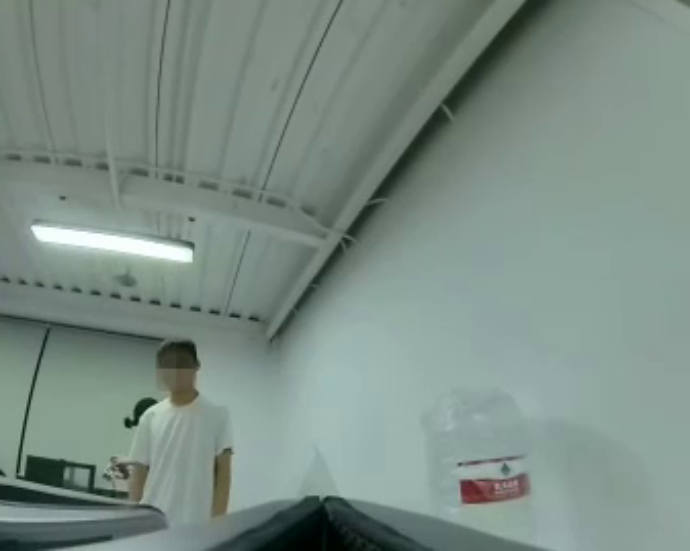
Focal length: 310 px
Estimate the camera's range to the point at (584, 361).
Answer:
67.7 cm.
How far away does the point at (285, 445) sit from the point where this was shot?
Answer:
247.5 cm.
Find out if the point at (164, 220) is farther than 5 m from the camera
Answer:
No.
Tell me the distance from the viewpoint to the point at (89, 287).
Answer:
272.4 cm.
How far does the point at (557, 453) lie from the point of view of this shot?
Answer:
64.3 cm.
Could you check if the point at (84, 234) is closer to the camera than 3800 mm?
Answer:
Yes.
